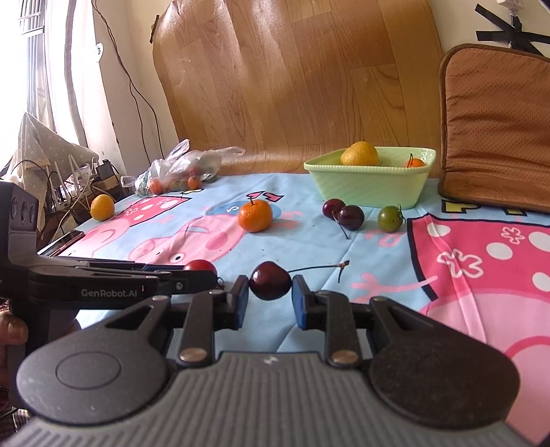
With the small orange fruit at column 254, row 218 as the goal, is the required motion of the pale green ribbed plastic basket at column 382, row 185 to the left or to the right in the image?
left
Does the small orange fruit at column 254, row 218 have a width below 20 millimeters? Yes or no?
no
